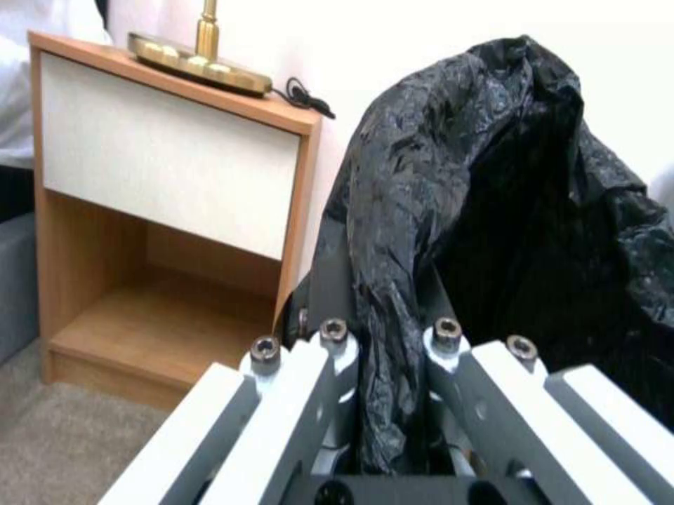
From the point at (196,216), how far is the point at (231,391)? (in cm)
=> 47.9cm.
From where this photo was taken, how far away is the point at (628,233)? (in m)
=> 0.180m.
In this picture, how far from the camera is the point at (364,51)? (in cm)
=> 75.3cm.
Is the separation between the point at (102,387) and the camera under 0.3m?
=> Nope.
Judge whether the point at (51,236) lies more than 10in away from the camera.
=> Yep.
